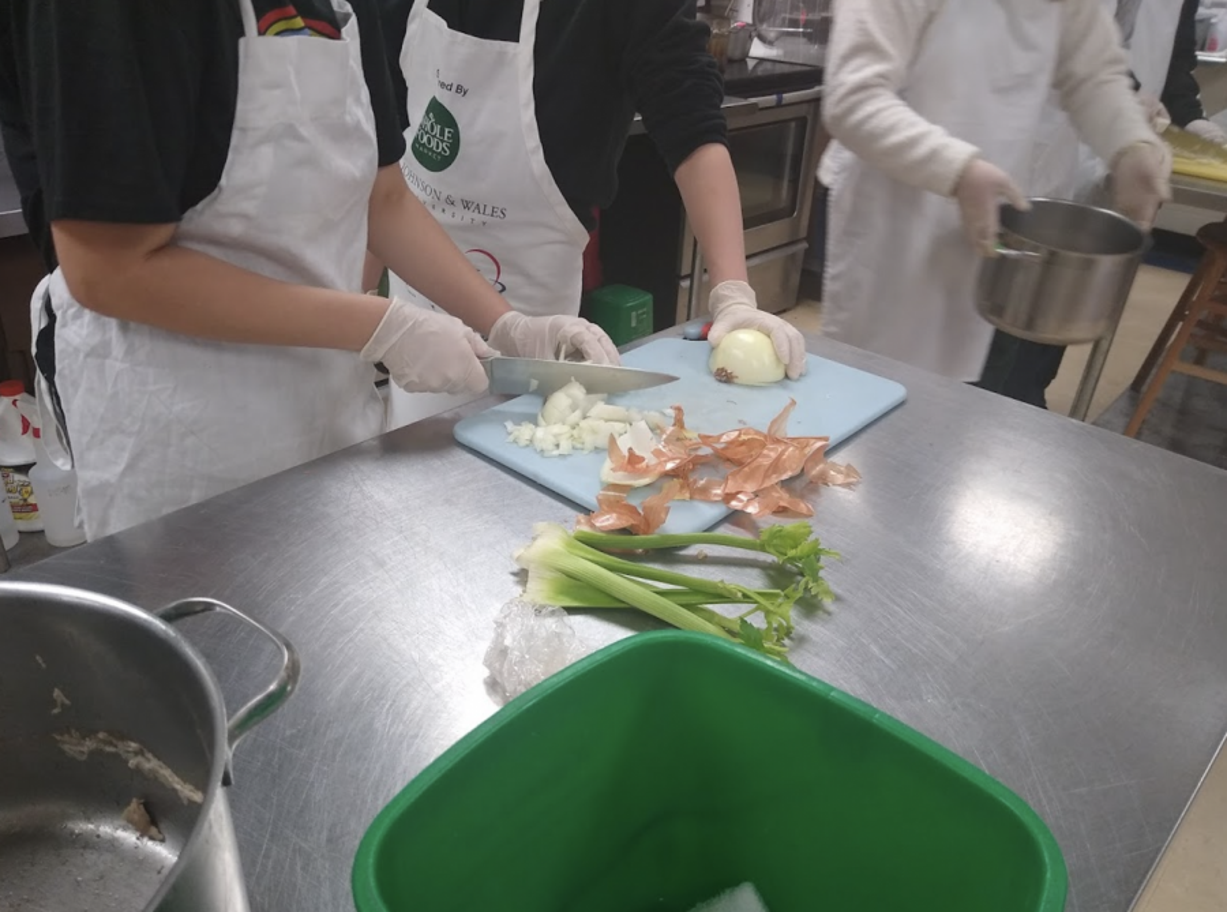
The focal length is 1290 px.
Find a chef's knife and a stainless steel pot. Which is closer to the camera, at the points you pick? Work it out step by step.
Chef's knife: pixel (563, 375), depth ≈ 139.8 cm
Stainless steel pot: pixel (1059, 271), depth ≈ 169.3 cm
Depths: 139.8 < 169.3
Answer: chef's knife
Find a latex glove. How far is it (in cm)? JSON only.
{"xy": [428, 351], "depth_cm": 134.7}
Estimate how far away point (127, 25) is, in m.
1.09
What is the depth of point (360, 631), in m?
1.10
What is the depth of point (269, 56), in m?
1.21
